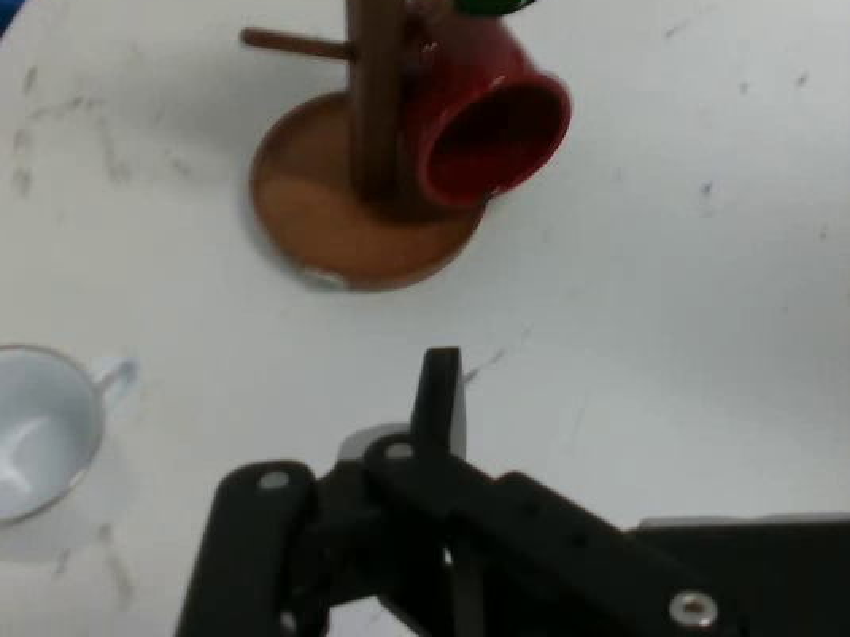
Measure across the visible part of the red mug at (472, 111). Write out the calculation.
Real size ≈ 9.6 cm
Edges: (403, 107), (570, 118)
Size in pixels = √((570 - 403)² + (118 - 107)²) = 167 px
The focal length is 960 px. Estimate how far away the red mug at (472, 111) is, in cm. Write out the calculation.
Distance = focal length · real size / size in pixels = 960 · 9.6 / 167 = 55.2 cm
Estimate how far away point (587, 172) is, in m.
0.644
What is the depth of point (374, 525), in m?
0.129
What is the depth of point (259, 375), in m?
0.539
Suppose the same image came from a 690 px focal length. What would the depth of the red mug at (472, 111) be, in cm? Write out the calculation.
Distance = focal length · real size / size in pixels = 690 · 9.6 / 167 = 39.7 cm
